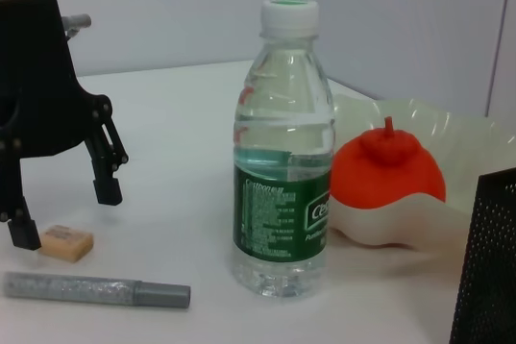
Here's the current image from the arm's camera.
**Question:** Distance of the silver art knife at (96, 289) relative to the orange at (386, 166)? [centimeters] Return JSON.
**Answer:** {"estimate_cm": 21.4}

**Question:** Farther one, the bottle at (283, 190) or the orange at (386, 166)? Return JSON.
**Answer:** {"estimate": "orange"}

**Question:** What's the physical length of the silver art knife at (96, 289)? [centimeters] Return JSON.
**Answer:** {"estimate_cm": 11.3}

